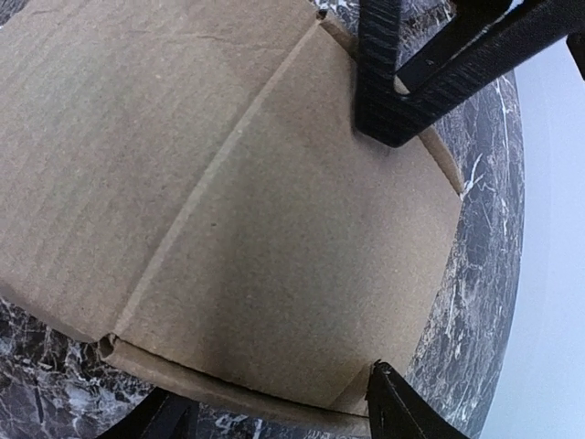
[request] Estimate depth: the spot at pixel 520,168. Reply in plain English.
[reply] Approximately 34.9 centimeters.
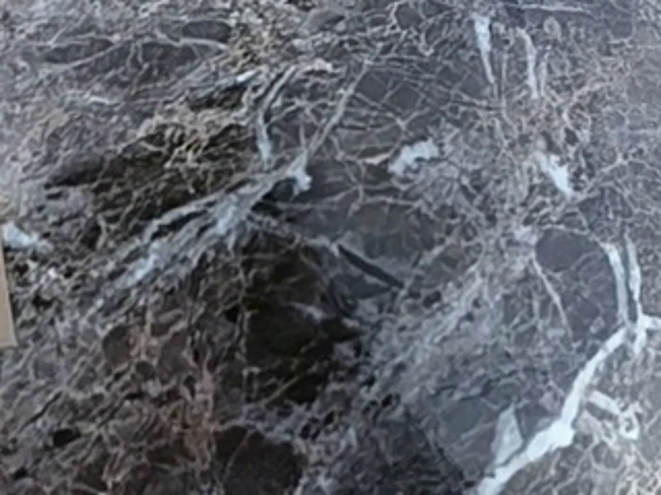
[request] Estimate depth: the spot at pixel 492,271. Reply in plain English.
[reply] Approximately 16.5 centimeters.
